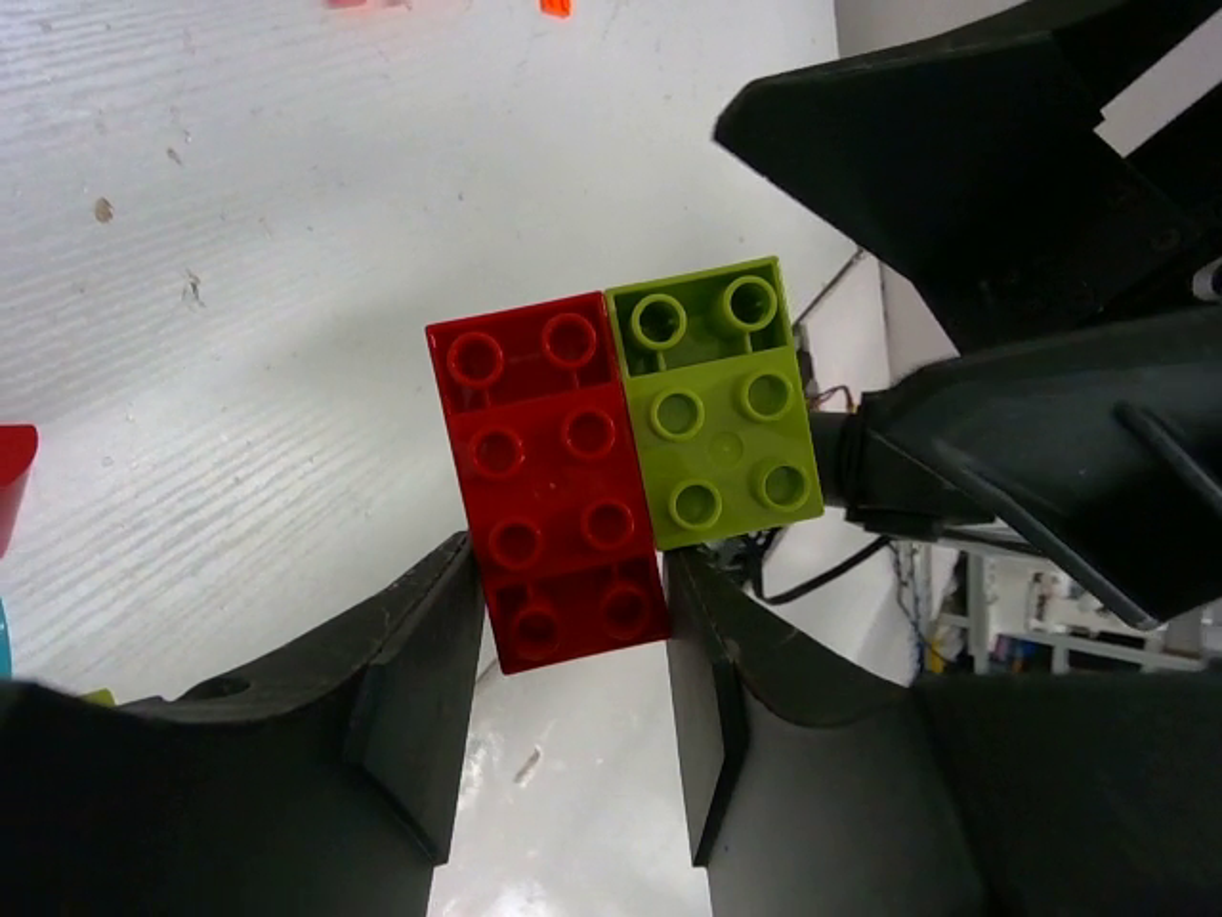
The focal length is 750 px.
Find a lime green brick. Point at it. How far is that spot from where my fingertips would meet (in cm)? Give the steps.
Where the fingertips would meet: at (585, 550), depth ≈ 14.9 cm
Lime green brick: at (701, 339), depth ≈ 13.7 cm
Ahead = object depth - fingertip depth = 13.7 - 14.9 = -1.2 cm
Right of the fingertips ≈ 2.2 cm
Down from the fingertips ≈ -4.0 cm
Distance = sqrt(ahead^2 + right^2 + down^2) = sqrt((-1.2)^2 + 2.2^2 + (-4.0)^2) = 4.7 cm
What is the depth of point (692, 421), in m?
0.13
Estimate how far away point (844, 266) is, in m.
0.64
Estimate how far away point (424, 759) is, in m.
0.09
